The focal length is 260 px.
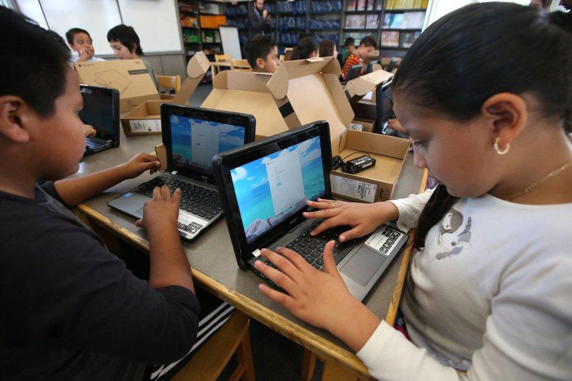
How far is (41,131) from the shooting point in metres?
0.47

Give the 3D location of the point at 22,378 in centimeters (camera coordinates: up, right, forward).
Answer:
(-32, -45, 45)

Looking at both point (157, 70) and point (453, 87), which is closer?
point (453, 87)

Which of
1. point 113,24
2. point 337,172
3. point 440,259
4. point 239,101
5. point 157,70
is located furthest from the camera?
point 157,70

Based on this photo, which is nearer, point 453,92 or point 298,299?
point 453,92

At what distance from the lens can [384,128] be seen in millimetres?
1614

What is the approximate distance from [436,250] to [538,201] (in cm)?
20

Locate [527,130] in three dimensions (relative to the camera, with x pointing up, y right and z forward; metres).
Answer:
(0.09, 0.38, 0.41)

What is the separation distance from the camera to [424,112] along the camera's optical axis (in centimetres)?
46

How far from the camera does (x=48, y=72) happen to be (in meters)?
0.47

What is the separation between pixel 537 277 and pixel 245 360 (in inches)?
34.2

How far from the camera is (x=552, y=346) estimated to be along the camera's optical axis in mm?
371

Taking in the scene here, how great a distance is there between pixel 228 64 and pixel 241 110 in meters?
4.11

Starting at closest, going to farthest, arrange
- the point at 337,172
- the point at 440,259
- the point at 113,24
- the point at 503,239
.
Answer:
the point at 503,239 < the point at 440,259 < the point at 337,172 < the point at 113,24

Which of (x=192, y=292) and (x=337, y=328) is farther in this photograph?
(x=192, y=292)

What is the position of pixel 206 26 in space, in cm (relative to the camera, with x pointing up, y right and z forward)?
(393, -192, 632)

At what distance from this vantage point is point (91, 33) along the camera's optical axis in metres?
4.35

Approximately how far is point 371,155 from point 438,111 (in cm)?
84

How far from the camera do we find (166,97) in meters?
2.02

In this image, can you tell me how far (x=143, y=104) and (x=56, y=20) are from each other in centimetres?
402

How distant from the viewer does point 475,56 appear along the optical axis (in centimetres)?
38

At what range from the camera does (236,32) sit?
6.65m

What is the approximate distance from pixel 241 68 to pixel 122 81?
2.90 meters
